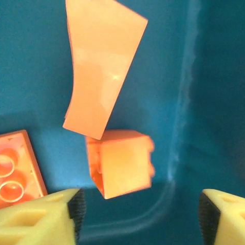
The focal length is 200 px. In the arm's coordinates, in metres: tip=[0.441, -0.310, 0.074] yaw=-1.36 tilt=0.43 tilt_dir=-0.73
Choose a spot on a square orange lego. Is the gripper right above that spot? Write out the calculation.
Square orange lego: at (123, 164)
Where the gripper would land: (128, 178)
Gap right in the image ≈ -0.002 m
Gap up in the image ≈ 0.009 m
Image right, in the arm's axes = (cos(yaw), sin(yaw)) = (cos(-1.36), sin(-1.36)) = (0.209, -0.978)
Image up, in the arm's axes = (-sin(yaw), cos(yaw)) = (0.978, 0.209)
Move = gap right · image right + gap up · image up = -0.002 · (0.209, -0.978) + 0.009 · (0.978, 0.209) = (0.008, 0.004) m
Target = tip + move = (0.441, -0.310) + (0.008, 0.004) = (0.449, -0.306) m
Distance to move = √(0.008² + 0.004²) = 0.009 m
Lined up (within 0.02 m)? 0.009 < 0.02, so yes
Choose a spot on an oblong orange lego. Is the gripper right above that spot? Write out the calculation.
Oblong orange lego: at (8, 172)
Where the gripper would land: (128, 178)
Gap right in the image ≈ -0.064 m
Gap up in the image ≈ 0.007 m
Image right, in the arm's axes = (cos(yaw), sin(yaw)) = (cos(-1.36), sin(-1.36)) = (0.209, -0.978)
Image up, in the arm's axes = (-sin(yaw), cos(yaw)) = (0.978, 0.209)
Move = gap right · image right + gap up · image up = -0.064 · (0.209, -0.978) + 0.007 · (0.978, 0.209) = (-0.007, 0.064) m
Target = tip + move = (0.441, -0.310) + (-0.007, 0.064) = (0.434, -0.246) m
Distance to move = √((-0.007)² + 0.064²) = 0.064 m
Lined up (within 0.02 m)? 0.064 ≥ 0.02, so no
